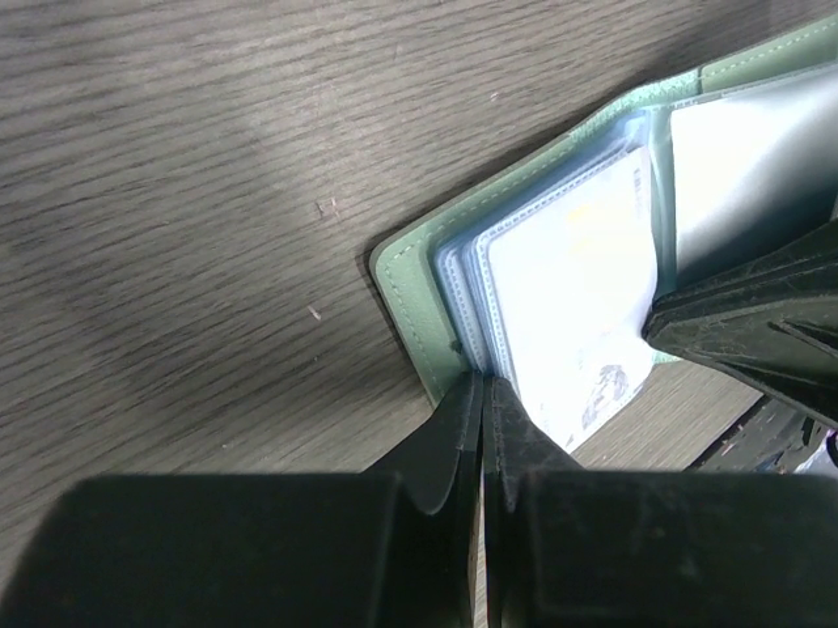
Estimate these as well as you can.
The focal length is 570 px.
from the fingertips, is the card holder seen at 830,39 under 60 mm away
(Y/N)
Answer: N
